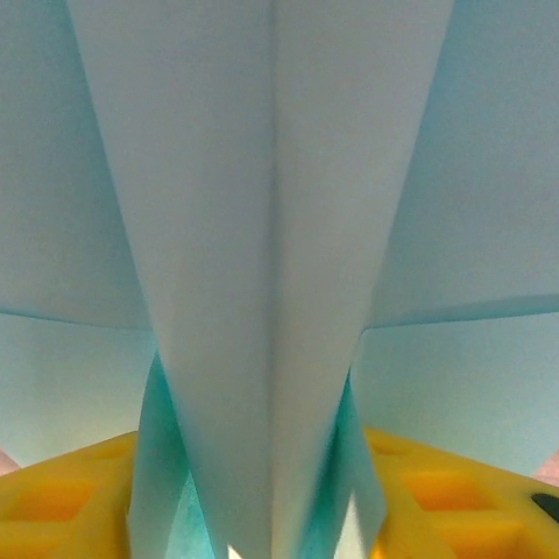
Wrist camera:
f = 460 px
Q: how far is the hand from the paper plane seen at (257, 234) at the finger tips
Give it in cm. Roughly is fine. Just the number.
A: 5
